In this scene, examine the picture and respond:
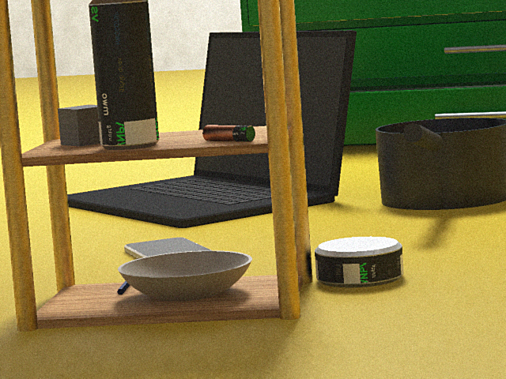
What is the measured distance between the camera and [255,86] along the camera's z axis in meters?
2.156

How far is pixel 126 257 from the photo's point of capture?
1.695m

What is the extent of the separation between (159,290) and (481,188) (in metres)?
0.616

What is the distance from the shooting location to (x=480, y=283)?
1.430 metres

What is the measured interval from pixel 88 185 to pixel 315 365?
120.1 cm

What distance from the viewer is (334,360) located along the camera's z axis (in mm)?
1186

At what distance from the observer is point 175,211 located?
6.333 ft

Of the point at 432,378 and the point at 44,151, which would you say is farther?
the point at 44,151

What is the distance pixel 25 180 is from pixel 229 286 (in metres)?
1.103

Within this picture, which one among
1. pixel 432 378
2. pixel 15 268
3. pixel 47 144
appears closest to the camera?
pixel 432 378

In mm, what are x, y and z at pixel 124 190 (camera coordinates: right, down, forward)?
(-182, 2, 2156)

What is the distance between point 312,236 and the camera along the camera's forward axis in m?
1.745

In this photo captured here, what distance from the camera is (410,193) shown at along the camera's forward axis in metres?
1.881

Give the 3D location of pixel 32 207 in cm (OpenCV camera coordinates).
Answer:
(-30.9, 2.5, 214.2)

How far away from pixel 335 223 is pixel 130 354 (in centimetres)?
61.4

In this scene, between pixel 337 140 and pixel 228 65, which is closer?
pixel 337 140

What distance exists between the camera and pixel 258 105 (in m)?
2.145

